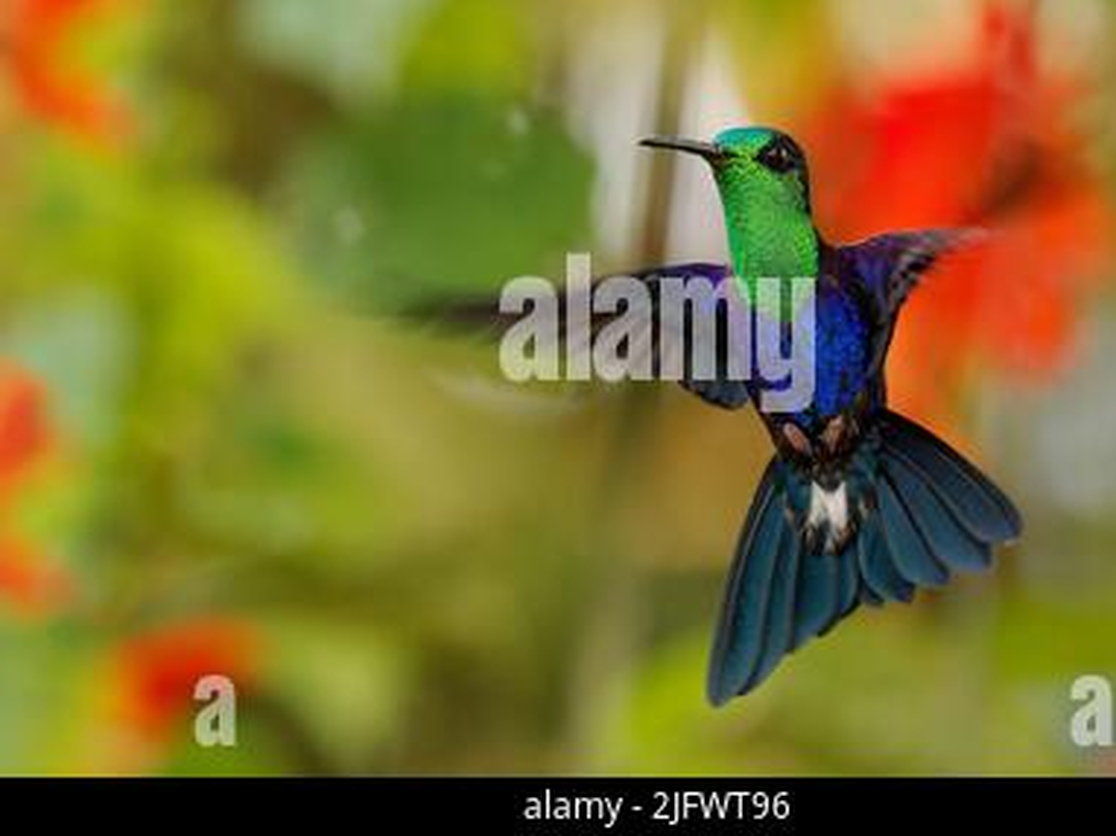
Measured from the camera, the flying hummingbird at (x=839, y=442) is 43.1cm away.
